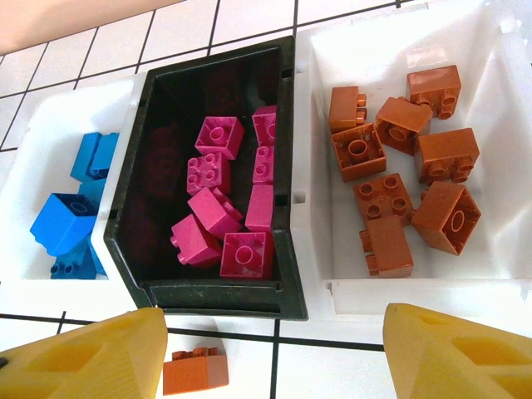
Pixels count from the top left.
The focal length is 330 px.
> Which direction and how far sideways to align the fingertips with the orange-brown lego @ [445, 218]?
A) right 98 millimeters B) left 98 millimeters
A
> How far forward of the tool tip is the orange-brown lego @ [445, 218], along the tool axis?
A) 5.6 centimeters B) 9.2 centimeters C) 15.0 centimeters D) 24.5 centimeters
B
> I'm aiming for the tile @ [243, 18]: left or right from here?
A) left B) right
A
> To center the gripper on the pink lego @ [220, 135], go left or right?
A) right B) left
B
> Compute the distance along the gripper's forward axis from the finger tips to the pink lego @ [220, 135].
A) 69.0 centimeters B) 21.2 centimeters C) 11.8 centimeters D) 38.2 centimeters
B
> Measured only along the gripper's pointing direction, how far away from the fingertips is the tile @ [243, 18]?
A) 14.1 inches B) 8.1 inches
A
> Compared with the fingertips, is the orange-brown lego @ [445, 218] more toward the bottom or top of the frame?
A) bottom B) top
B
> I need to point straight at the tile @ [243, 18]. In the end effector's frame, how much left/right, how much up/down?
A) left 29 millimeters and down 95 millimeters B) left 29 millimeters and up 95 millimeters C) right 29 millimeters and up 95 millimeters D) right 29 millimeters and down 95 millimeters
B
